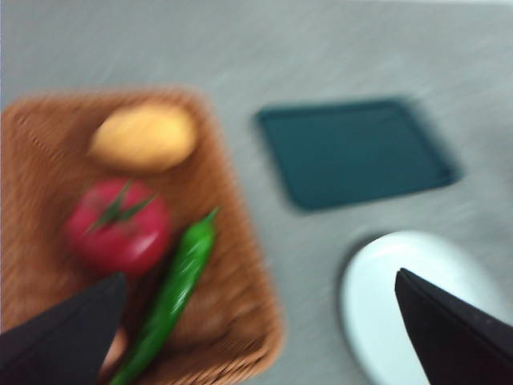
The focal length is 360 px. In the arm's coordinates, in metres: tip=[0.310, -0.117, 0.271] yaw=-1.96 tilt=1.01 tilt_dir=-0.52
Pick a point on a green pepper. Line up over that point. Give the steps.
Green pepper: at (196, 242)
Where the gripper would land: (215, 378)
Error right in the image ≈ -0.024 m
Error up in the image ≈ 0.114 m
Image right, in the arm's axes = (cos(yaw), sin(yaw)) = (cos(-1.96), sin(-1.96)) = (-0.379, -0.925)
Image up, in the arm's axes = (-sin(yaw), cos(yaw)) = (0.925, -0.379)
Move = error right · image right + error up · image up = -0.024 · (-0.379, -0.925) + 0.114 · (0.925, -0.379) = (0.115, -0.021) m
New position = tip + move = (0.310, -0.117) + (0.115, -0.021) = (0.425, -0.138) m
Length of the move = √(0.115² + (-0.021)²) = 0.117 m
Lined up to begin with (within 0.02 m)? 0.117 ≥ 0.02, so no
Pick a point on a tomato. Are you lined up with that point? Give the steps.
Tomato: at (127, 245)
Where the gripper would land: (215, 378)
Error right in the image ≈ -0.078 m
Error up in the image ≈ 0.090 m
Image right, in the arm's axes = (cos(yaw), sin(yaw)) = (cos(-1.96), sin(-1.96)) = (-0.379, -0.925)
Image up, in the arm's axes = (-sin(yaw), cos(yaw)) = (0.925, -0.379)
Move = error right · image right + error up · image up = -0.078 · (-0.379, -0.925) + 0.090 · (0.925, -0.379) = (0.113, 0.038) m
New position = tip + move = (0.310, -0.117) + (0.113, 0.038) = (0.423, -0.079) m
Length of the move = √(0.113² + 0.038²) = 0.119 m
Lined up (within 0.02 m)? 0.119 ≥ 0.02, so no
